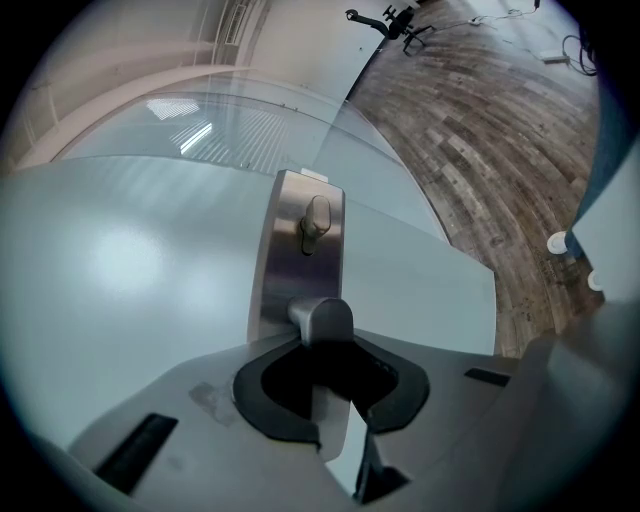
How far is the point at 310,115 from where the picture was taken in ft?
2.76

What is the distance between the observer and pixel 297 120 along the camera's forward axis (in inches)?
28.55
